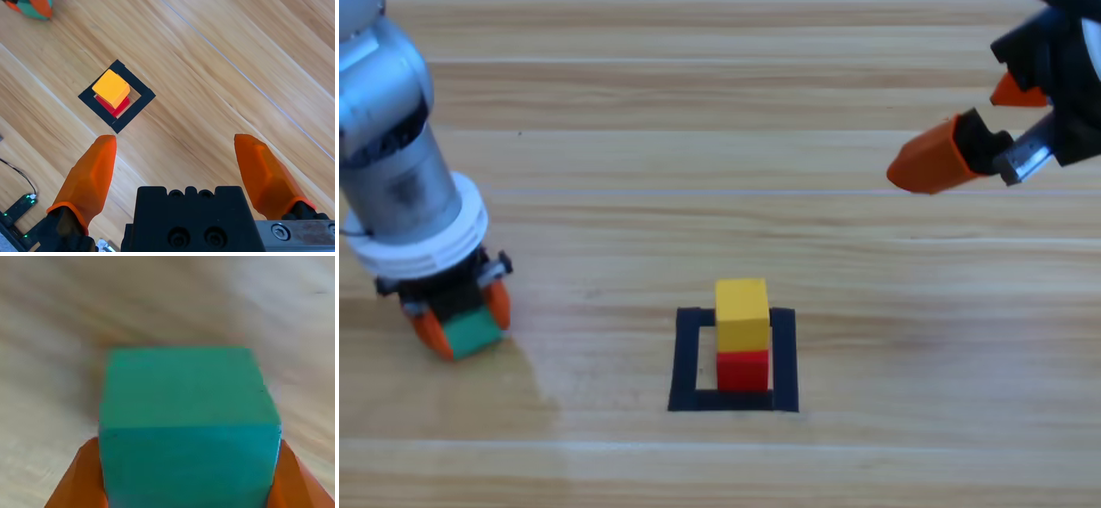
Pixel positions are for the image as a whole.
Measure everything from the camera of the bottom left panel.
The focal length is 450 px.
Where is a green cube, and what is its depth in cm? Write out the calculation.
Position in the image: (185, 443)
Edge pixels: (99, 448), (279, 448)
Apparent span = 279 - 99 = 180 px
True span ~ 4.1 cm
Depth = focal length * true span / apparent span = 450 * 4.1 / 180 = 10.2 cm
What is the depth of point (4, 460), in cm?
16.3
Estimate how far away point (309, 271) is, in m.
0.13
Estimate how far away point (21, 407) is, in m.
0.15
